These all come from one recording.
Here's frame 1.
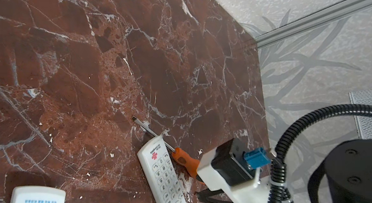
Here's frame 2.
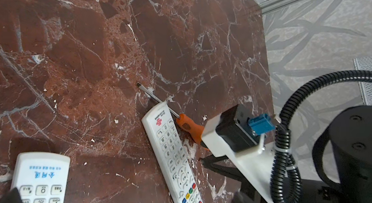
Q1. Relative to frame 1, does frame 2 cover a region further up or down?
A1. down

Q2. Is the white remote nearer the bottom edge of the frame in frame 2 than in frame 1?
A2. no

